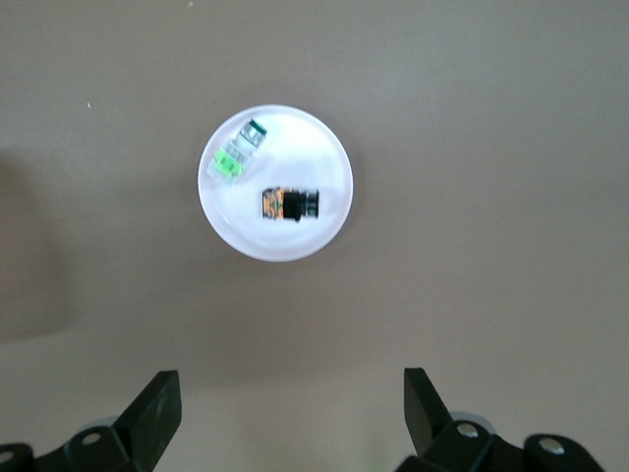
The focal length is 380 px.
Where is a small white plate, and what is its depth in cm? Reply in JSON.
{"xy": [300, 156], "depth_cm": 45.8}
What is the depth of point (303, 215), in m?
0.455
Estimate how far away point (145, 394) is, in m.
0.128
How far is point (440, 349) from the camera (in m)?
0.529
